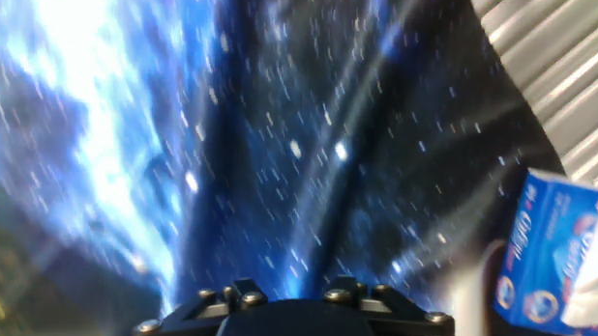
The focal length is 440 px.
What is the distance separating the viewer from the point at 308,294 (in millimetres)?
416

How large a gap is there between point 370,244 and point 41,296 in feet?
1.025

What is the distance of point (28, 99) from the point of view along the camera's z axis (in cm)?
38.8

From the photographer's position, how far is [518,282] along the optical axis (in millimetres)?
357

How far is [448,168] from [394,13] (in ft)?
0.471

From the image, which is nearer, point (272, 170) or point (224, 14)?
point (224, 14)

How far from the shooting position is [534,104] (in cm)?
37.6

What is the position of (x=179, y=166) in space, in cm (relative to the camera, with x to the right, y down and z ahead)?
(-10.8, -0.1, 39.8)

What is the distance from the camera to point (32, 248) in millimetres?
408

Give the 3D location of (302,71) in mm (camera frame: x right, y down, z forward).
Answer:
(3, -86, 392)

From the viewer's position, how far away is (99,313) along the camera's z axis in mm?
419

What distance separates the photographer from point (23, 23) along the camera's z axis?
0.377m

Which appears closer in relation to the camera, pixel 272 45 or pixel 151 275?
pixel 272 45

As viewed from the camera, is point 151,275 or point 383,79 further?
point 151,275

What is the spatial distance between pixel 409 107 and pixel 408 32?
2.56 inches

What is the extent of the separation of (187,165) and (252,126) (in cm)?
6.7

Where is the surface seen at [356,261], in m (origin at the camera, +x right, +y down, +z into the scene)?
(0.054, 0.088, 0.412)

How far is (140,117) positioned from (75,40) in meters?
0.084

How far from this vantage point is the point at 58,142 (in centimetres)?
39.4

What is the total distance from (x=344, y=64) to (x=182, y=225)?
20.5 centimetres

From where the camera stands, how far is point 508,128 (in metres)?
0.375
